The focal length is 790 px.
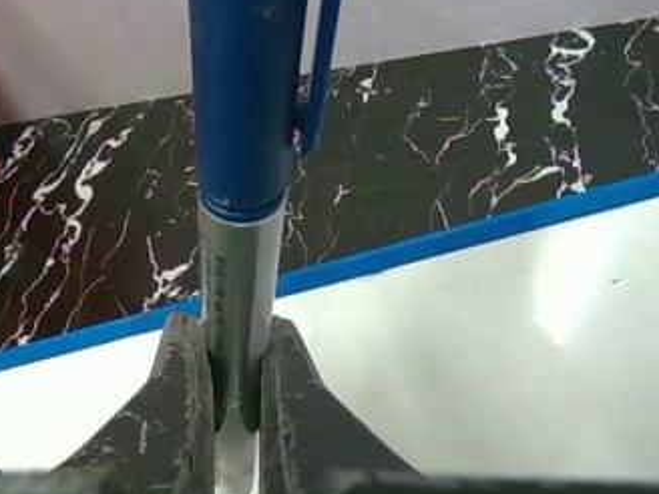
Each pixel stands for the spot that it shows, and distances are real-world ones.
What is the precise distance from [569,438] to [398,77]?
0.385m

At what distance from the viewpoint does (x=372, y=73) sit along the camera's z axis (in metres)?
0.560

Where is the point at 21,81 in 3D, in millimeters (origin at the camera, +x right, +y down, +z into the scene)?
(-269, -145, 661)

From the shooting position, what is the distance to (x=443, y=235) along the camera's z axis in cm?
20.3

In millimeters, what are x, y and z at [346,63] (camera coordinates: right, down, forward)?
(11, -133, 574)

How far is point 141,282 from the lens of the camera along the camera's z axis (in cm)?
49.3

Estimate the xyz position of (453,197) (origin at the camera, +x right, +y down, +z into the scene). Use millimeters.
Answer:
(68, -28, 452)

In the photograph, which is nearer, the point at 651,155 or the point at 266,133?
the point at 266,133

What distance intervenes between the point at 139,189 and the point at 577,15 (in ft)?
1.037

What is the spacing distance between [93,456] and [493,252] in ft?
0.448

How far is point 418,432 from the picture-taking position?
20.9 centimetres

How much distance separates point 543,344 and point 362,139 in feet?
1.080

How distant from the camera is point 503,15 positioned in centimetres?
52.0

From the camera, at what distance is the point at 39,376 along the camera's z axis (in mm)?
220

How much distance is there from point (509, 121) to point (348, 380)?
1.004 ft

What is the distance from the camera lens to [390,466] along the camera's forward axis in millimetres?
82

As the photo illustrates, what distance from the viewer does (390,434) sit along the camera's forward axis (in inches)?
8.32

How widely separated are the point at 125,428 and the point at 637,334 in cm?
14.2

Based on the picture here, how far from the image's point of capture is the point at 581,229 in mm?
196

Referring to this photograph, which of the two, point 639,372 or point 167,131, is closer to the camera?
point 639,372

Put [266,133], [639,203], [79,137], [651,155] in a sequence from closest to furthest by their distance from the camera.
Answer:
[266,133] < [639,203] < [651,155] < [79,137]

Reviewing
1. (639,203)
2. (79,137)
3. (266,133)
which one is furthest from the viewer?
(79,137)

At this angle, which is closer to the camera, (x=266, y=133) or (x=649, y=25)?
(x=266, y=133)
